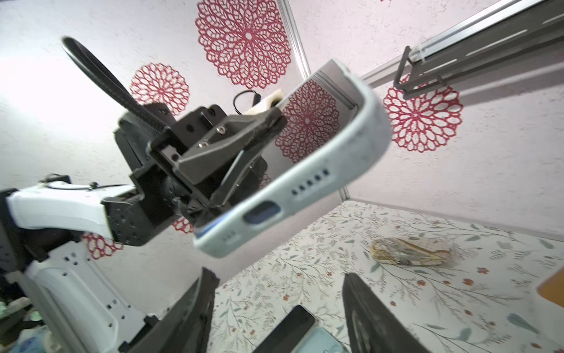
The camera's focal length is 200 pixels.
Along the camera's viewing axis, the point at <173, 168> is fifteen centimetres out.
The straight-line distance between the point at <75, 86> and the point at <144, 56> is twenty centimetres.
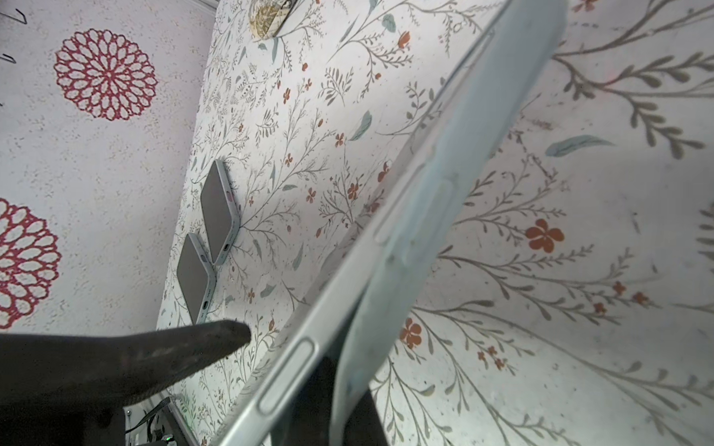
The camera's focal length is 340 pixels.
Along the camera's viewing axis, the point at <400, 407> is twenty centimetres out.
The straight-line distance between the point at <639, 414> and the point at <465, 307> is seven centimetres.
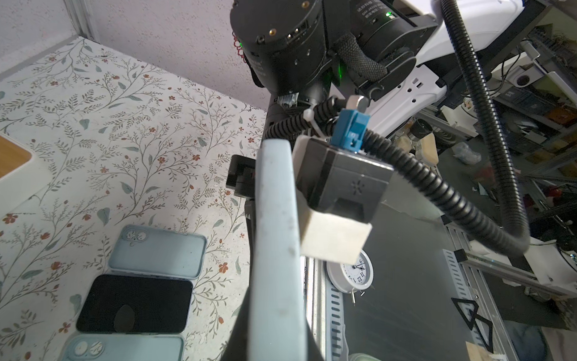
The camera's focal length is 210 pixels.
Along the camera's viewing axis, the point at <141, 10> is fifty-five centimetres out.
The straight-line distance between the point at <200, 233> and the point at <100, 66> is fifty-three centimetres.
